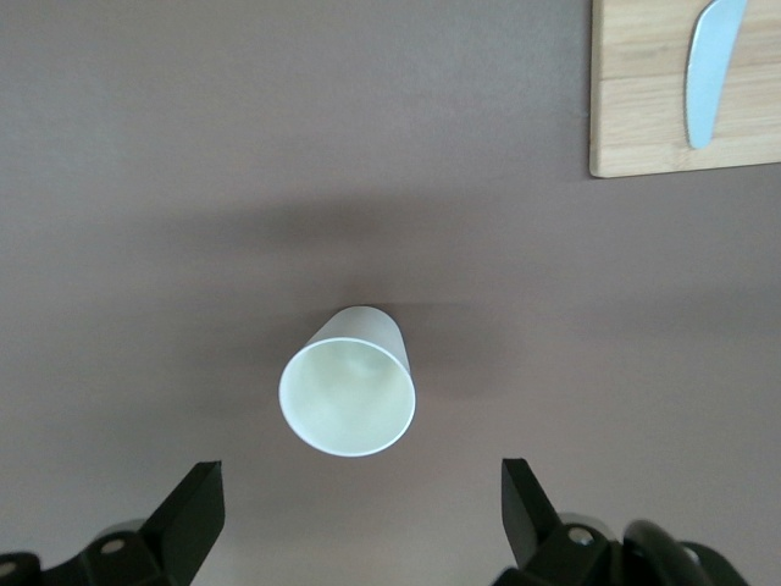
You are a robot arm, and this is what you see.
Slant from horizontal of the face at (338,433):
71 deg
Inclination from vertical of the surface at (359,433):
20 deg
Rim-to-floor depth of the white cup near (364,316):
7.2 centimetres
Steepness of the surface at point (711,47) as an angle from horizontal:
1 deg
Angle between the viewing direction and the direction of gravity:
18 deg
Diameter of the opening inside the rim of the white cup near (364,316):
7.0 centimetres
